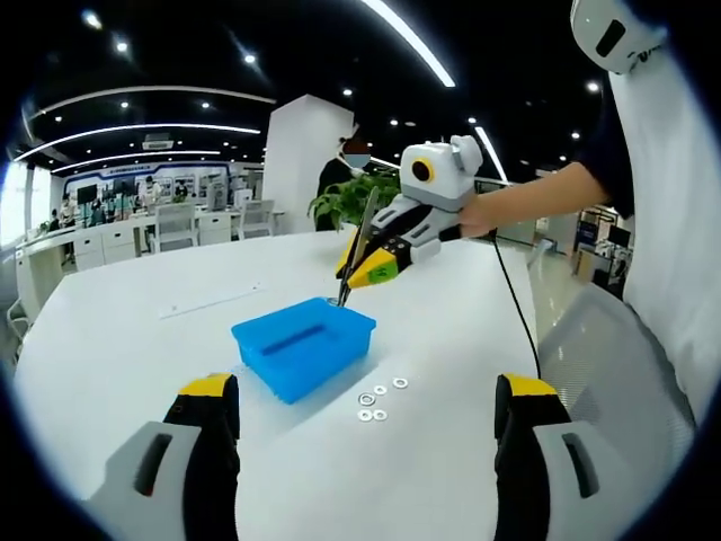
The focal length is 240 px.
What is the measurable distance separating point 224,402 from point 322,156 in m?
3.686

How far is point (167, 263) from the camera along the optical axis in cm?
60.5

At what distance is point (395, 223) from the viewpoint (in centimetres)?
25.7

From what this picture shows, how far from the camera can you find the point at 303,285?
570 millimetres

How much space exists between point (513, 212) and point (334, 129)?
3.773m

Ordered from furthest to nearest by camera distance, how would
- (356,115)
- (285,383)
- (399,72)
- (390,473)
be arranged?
(356,115)
(399,72)
(285,383)
(390,473)

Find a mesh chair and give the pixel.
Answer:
[613,338]

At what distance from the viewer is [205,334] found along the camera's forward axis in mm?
315

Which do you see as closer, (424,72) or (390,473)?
(390,473)

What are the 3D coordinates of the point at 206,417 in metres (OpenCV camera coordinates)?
(-0.056, 0.052, 0.058)

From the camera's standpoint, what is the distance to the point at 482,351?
35.1cm

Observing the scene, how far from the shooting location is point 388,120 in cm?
383.3

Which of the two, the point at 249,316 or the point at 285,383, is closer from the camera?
the point at 285,383

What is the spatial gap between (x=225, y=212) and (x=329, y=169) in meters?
1.520

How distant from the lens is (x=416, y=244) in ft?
0.720

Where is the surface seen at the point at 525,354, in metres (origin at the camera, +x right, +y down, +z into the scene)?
(0.283, 0.148, 0.333)

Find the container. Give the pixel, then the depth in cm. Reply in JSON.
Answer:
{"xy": [301, 345], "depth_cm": 33.2}

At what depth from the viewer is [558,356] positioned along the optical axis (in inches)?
12.00

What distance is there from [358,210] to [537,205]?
581 millimetres
